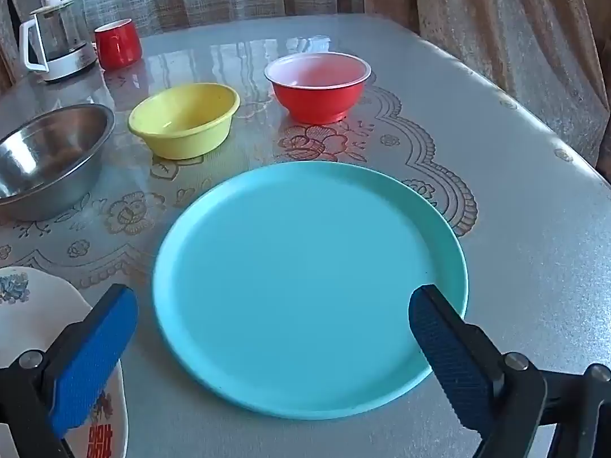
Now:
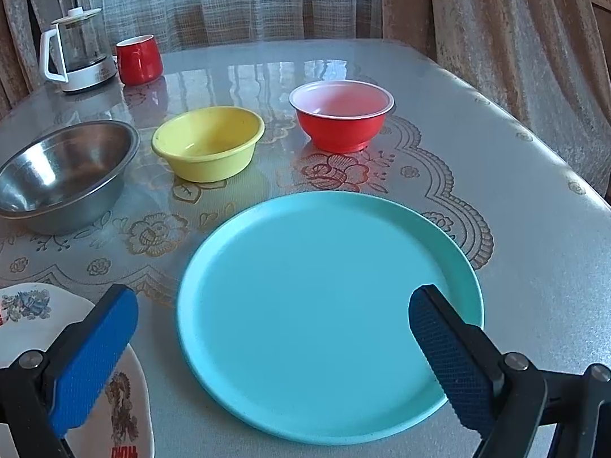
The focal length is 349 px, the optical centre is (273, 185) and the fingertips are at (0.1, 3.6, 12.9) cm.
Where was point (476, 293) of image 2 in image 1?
[459, 260]
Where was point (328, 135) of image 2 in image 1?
[305, 106]
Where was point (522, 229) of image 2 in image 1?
[507, 196]
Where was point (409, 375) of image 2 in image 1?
[395, 345]
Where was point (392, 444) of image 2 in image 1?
[376, 417]
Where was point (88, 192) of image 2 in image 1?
[64, 174]
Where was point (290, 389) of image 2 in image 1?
[269, 363]
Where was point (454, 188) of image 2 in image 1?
[435, 155]
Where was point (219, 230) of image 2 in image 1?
[195, 204]
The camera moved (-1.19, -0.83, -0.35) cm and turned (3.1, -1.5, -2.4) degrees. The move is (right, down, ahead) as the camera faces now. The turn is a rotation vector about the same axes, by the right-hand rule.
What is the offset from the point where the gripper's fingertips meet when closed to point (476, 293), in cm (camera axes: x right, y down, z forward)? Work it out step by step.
Match in image 1: (459, 260)
Lens distortion: too large to triangulate
Estimated depth ≈ 19.9 cm
Right of the camera ≈ 13.7 cm
Down from the camera ≈ 7.3 cm
From the fingertips = (right, down, depth) − fingertips = (13.7, 7.3, 19.9) − (0.1, 3.6, 12.9) = (13.6, 3.7, 7.0) cm
Between the fingers? no
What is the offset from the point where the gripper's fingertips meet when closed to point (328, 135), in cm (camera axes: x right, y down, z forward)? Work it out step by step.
Match in image 1: (305, 106)
Lens distortion: small
Corrected for the turn = (305, 106) rotated by (-3.1, 1.5, 2.4) degrees = (317, 127)
Disparity in x = 317 − 328 = -11 px
Pixels from centre = 317 − 273 = 44 px
Depth = (focal length × move right − pixels from centre × move ahead) / disparity = (349 × (-1.19) − 44 × (-0.35)) / (-11) = (-415.31 − (-15.4)) / (-11) = -399.91 / (-11) = 36.4 cm
Right of the camera ≈ 5.8 cm
Down from the camera ≈ -5.4 cm
From the fingertips = (right, down, depth) − fingertips = (5.8, -5.4, 36.4) − (0.1, 3.6, 12.9) = (5.7, -9.0, 23.5) cm
Between the fingers? no
